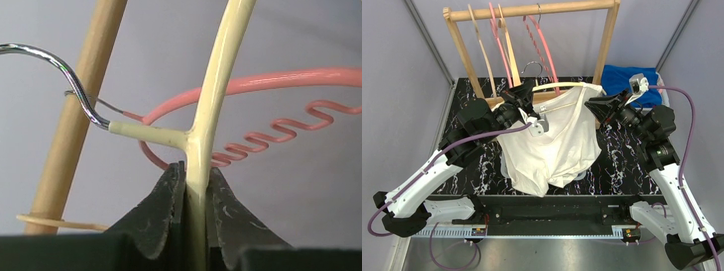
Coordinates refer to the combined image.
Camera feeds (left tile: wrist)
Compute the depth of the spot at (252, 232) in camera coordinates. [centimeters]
8.0 cm.
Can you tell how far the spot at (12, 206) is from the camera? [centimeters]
65.2 cm.
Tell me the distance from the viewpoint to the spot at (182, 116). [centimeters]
66.9 cm.
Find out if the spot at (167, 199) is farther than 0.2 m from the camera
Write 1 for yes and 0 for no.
0
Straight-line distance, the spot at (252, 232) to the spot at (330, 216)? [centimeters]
71.2 cm.
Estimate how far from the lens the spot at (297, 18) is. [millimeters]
684 mm.
